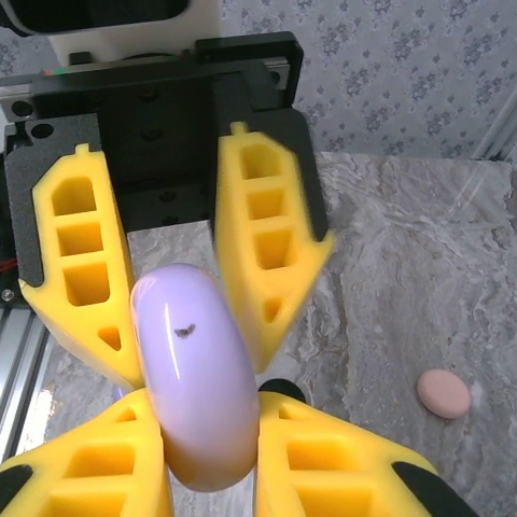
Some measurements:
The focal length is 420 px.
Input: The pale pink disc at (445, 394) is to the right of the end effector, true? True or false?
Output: True
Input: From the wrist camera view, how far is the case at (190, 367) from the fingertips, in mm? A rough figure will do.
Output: 27 millimetres
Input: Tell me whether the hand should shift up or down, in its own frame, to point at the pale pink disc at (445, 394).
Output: Down
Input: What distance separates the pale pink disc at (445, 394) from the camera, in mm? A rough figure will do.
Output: 415 millimetres
